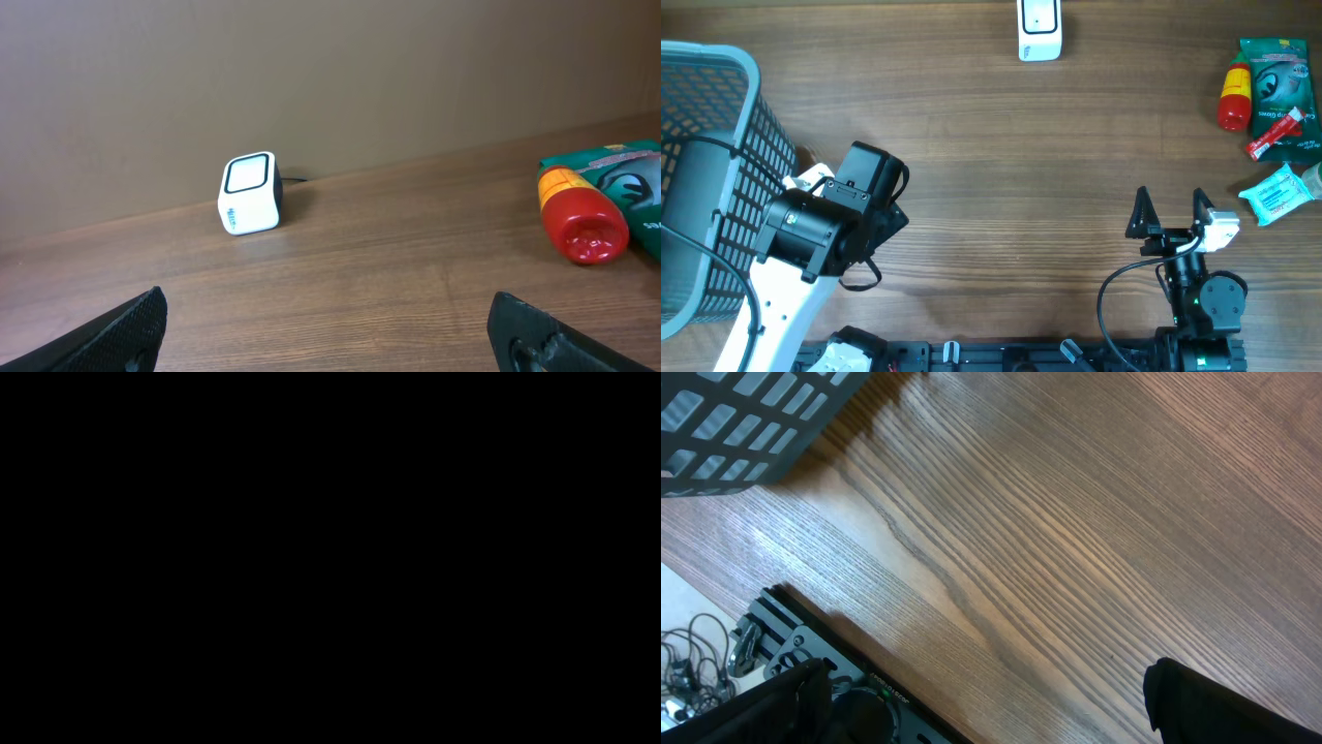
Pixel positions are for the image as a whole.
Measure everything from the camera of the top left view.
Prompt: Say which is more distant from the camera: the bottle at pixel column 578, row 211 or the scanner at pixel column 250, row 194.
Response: The scanner is deeper.

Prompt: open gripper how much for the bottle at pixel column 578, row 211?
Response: Probably around 6.5 cm.

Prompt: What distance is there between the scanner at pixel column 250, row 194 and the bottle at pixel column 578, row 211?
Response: Roughly 39.8 cm in a straight line.

